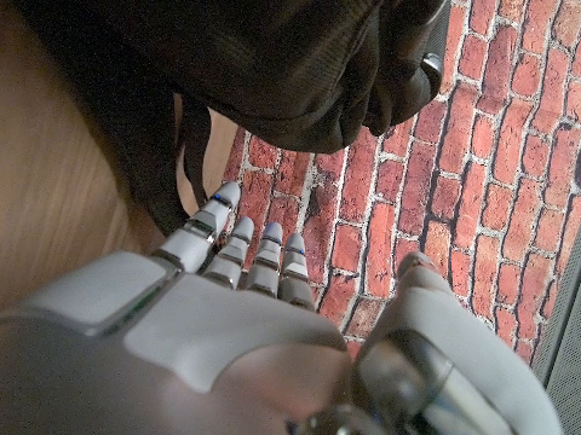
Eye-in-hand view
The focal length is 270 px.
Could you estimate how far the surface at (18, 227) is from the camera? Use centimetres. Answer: 12.4 cm
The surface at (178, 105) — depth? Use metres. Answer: 0.221 m
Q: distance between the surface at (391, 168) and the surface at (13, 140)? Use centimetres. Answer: 57.2 cm
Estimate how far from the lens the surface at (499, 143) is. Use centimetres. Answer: 60.4 cm
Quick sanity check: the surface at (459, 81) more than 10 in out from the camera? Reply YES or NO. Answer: YES
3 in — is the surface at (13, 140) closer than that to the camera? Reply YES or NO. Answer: NO
